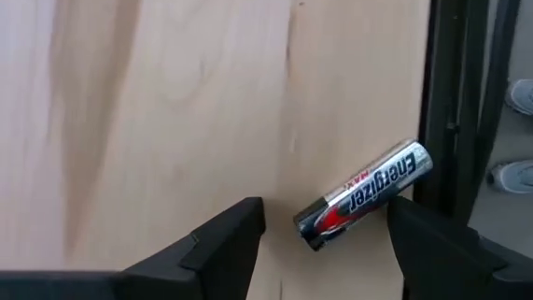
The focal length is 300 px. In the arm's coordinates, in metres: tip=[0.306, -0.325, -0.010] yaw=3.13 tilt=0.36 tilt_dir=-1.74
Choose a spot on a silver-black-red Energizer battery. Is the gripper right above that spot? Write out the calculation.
Silver-black-red Energizer battery: pixel (363, 193)
Going straight down, the gripper lands at: (328, 211)
Offset right in the picture ≈ 0.011 m
Offset up in the picture ≈ 0.007 m
Picture right, in the arm's axes = (cos(yaw), sin(yaw)) = (cos(3.13), sin(3.13)) = (-1.000, 0.012)
Picture up, in the arm's axes = (-sin(yaw), cos(yaw)) = (-0.012, -1.000)
Move = offset right * picture right + offset up * picture up = 0.011 * (-1.000, 0.012) + 0.007 * (-0.012, -1.000) = (-0.011, -0.007) m
New position = tip + move = (0.306, -0.325) + (-0.011, -0.007) = (0.295, -0.332) m
Distance to move = sqrt((-0.011)^2 + (-0.007)^2) = 0.013 m
Lined up (within 0.02 m)? 0.013 < 0.02, so yes
